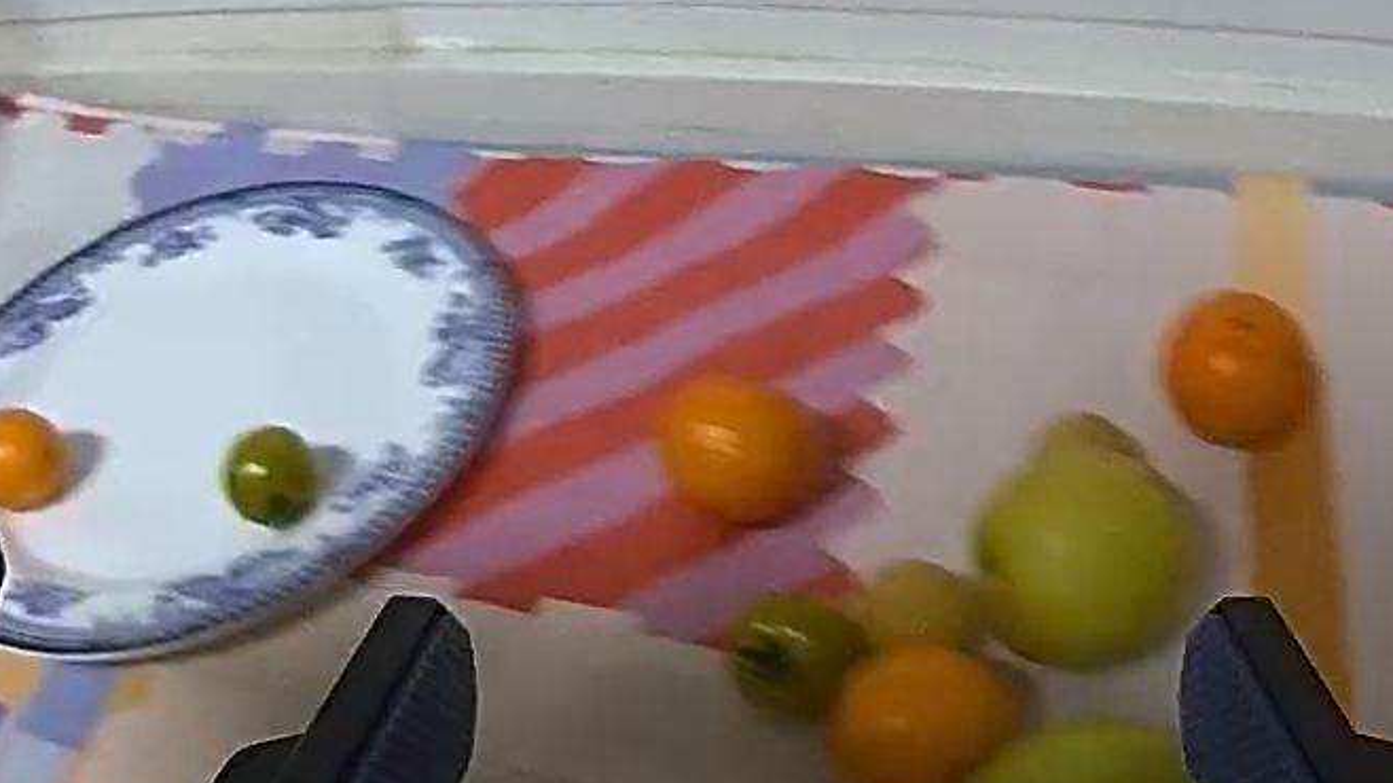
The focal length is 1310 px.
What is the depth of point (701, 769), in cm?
27.5
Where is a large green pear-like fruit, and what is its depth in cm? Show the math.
Position in the image: (1087, 557)
Edges: (1002, 642), (1167, 478)
Size in the image = √((1167 - 1002)² + (642 - 478)²) = 233 px
Physical size ≈ 5.1 cm
Distance from the camera = focal length · physical size / size in the image = 1310 · 5.1 / 233 = 28.7 cm
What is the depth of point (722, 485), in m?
0.316
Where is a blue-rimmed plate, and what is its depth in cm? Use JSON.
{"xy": [388, 271], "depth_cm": 42.0}
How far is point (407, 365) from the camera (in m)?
0.383
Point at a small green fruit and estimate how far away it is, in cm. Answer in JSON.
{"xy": [272, 477], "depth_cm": 32.8}
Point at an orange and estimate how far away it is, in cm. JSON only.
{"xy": [921, 716], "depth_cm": 25.4}
